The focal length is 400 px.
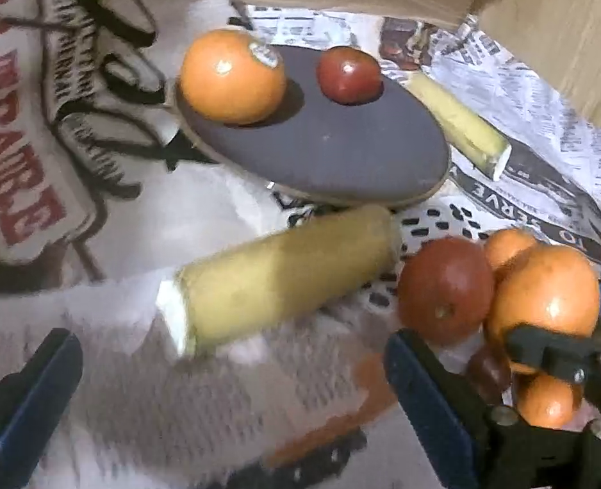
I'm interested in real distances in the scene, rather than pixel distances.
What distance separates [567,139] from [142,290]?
46.5cm

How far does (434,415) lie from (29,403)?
0.302 feet

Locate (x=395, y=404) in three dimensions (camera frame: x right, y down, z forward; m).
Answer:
(0.042, 0.067, 0.155)

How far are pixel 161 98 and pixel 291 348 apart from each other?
0.211 metres

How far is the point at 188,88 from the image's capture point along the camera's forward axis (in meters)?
0.214

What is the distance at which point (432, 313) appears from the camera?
0.536 feet

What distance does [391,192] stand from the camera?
0.231 metres

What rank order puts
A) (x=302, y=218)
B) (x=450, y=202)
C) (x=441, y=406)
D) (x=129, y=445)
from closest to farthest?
(x=441, y=406)
(x=129, y=445)
(x=302, y=218)
(x=450, y=202)

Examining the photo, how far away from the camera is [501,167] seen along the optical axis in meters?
0.292

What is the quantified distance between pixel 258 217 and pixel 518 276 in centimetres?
13.7

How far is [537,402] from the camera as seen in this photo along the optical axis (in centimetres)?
14.4

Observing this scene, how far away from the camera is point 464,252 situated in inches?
6.47

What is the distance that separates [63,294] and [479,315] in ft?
0.608

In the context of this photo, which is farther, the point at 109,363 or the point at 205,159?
the point at 205,159

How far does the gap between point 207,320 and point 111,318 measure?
50 millimetres

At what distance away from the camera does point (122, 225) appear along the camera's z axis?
0.185m

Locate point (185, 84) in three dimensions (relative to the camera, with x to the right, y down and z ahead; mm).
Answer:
(-67, -96, 215)

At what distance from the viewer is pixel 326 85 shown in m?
0.280

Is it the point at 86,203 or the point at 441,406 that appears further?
the point at 86,203

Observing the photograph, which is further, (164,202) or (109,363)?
(164,202)

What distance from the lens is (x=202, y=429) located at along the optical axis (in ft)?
0.423

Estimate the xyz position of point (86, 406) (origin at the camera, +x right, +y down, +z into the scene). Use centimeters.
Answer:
(-7.6, 6.1, 12.1)

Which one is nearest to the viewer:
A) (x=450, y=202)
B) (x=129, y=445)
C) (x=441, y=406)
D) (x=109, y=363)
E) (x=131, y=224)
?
(x=441, y=406)
